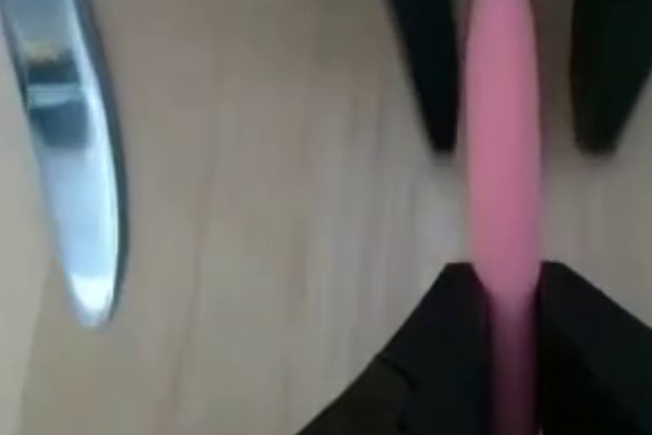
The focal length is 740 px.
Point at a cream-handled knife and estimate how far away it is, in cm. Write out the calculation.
Position in the image: (50, 37)
Edge pixels: (5, 37), (88, 15)
Apparent size = sqrt((88 - 5)^2 + (37 - 15)^2) = 86 px
Physical size: about 1.6 cm
Depth = focal length * physical size / apparent size = 740 * 1.6 / 86 = 13.8 cm
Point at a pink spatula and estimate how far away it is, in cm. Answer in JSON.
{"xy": [503, 128], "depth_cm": 10.3}
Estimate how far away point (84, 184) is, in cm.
12.9
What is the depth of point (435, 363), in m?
0.074
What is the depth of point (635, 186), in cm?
12.7
